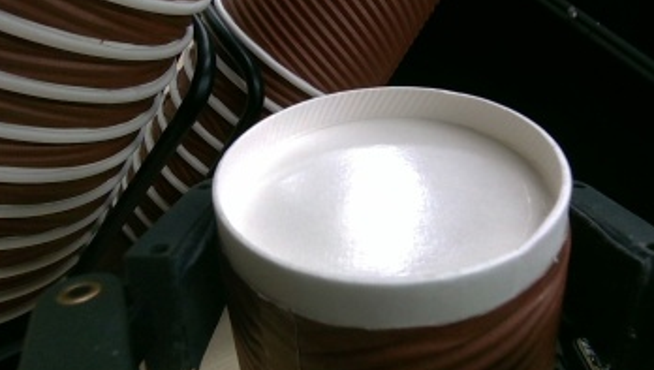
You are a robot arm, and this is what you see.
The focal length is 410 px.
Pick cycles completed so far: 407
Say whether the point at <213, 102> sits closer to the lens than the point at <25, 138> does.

no

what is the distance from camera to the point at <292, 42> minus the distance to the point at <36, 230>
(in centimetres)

2.7 centimeters

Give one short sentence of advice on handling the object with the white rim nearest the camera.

Grip it gently around the sides so that it doesn't get crushed.

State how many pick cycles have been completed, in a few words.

407 pick cycles

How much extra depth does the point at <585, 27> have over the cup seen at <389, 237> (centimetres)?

90.2 centimeters

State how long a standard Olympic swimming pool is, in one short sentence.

A standard Olympic swimming pool is 50 metres long.

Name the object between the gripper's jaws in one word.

Cup

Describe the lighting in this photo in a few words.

Dim, with a bright glare

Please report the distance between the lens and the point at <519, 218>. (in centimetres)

7.2 centimeters

